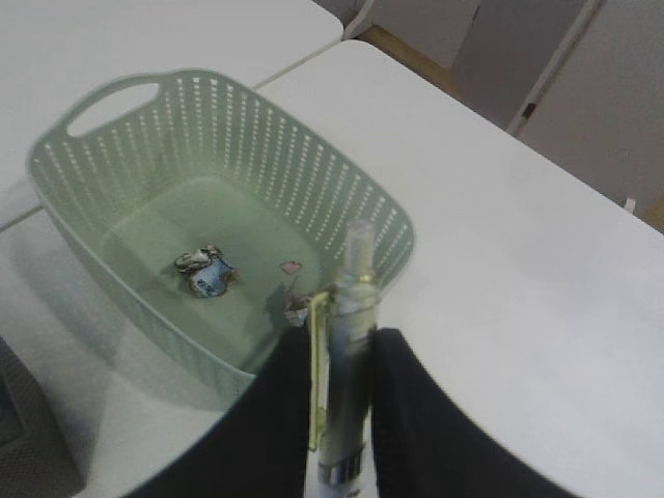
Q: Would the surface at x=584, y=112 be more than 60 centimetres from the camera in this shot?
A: yes
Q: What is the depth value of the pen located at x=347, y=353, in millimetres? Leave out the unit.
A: 112
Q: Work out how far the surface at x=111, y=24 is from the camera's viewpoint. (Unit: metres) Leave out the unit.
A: 0.502
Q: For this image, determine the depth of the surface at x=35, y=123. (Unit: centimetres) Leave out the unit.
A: 41.5
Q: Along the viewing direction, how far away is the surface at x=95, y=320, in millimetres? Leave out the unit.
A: 333
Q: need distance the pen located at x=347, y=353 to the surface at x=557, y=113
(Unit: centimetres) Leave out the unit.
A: 133.6
